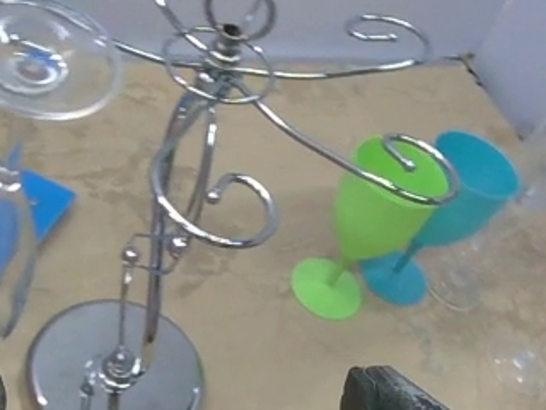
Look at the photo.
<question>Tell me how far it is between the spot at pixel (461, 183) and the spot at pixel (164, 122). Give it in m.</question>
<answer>0.342m</answer>
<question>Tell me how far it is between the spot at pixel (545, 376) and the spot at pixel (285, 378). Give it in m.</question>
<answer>0.286m</answer>
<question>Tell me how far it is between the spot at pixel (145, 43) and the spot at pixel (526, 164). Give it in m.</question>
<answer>0.466m</answer>
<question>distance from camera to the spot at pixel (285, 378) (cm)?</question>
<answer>64.2cm</answer>
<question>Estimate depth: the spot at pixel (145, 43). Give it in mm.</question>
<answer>907mm</answer>
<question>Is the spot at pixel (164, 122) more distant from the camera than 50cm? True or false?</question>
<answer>True</answer>
